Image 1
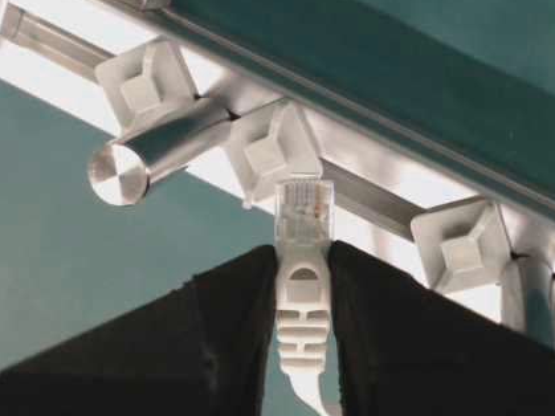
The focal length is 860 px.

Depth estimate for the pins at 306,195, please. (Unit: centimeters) 16.0 centimeters.
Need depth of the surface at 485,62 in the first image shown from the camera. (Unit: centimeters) 21.3 centimeters.
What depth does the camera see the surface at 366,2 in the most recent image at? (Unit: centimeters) 21.7 centimeters.
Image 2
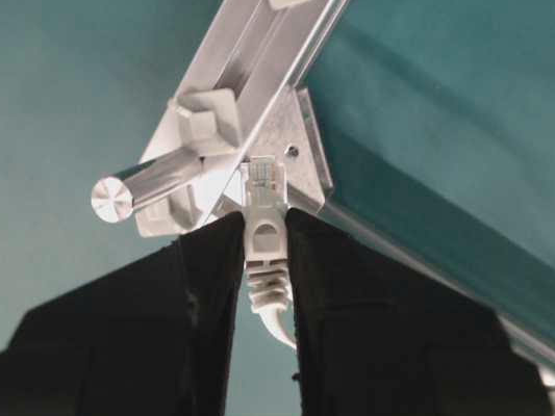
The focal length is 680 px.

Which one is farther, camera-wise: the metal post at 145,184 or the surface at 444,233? The surface at 444,233.
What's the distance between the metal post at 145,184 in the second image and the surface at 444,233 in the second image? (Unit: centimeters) 10.5 centimeters.
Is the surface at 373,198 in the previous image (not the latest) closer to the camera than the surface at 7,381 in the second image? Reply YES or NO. NO.
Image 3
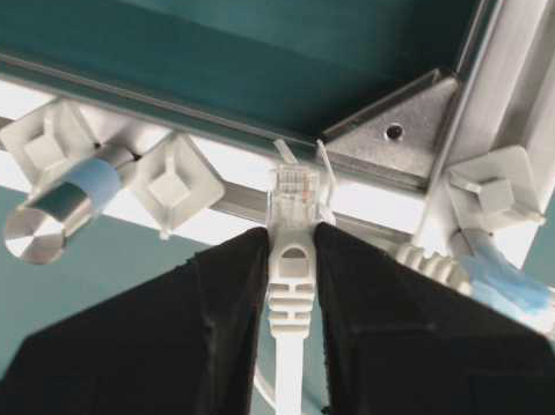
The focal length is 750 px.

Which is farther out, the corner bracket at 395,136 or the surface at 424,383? The corner bracket at 395,136.
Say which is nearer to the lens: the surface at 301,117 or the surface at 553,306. The surface at 553,306.
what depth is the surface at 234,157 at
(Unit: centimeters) 19.8 centimeters.
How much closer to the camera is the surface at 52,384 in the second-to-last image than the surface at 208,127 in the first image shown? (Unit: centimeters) 11.4 centimeters.
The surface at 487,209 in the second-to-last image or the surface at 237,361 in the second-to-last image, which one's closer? The surface at 487,209 in the second-to-last image.
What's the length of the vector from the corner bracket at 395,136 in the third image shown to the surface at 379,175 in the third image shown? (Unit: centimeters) 1.1 centimeters.
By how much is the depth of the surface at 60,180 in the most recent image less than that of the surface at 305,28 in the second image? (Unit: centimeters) 2.6 centimeters.
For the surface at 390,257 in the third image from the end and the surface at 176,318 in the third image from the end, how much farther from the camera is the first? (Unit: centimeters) 9.6 centimeters.
